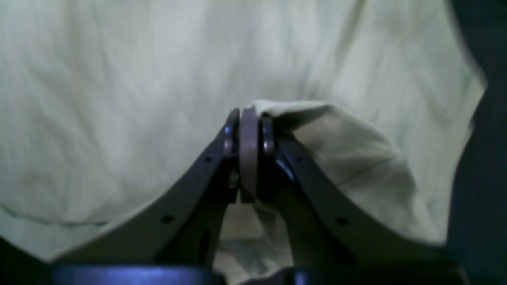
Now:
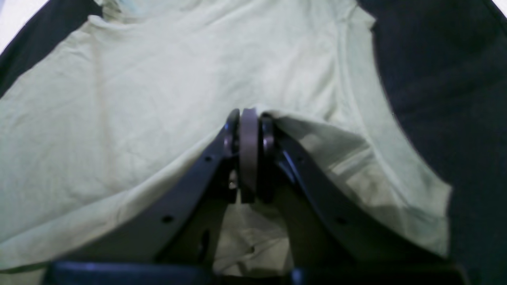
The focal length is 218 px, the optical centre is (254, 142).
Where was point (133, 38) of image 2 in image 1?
out of view
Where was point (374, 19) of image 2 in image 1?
out of view
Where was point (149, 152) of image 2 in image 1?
[125, 29]
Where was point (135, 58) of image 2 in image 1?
out of view
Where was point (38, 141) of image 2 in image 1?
out of view
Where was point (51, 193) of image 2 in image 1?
[8, 71]
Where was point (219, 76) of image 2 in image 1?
out of view
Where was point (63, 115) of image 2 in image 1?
out of view
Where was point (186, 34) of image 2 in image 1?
out of view
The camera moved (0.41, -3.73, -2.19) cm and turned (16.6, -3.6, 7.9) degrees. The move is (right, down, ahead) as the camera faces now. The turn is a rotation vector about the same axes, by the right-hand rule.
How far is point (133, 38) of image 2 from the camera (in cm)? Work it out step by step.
Match in image 1: out of view, so can't triangulate
Depth ≈ 29.3 cm
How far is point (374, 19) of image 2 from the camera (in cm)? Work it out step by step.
Match in image 1: out of view, so can't triangulate
Depth ≈ 19.1 cm
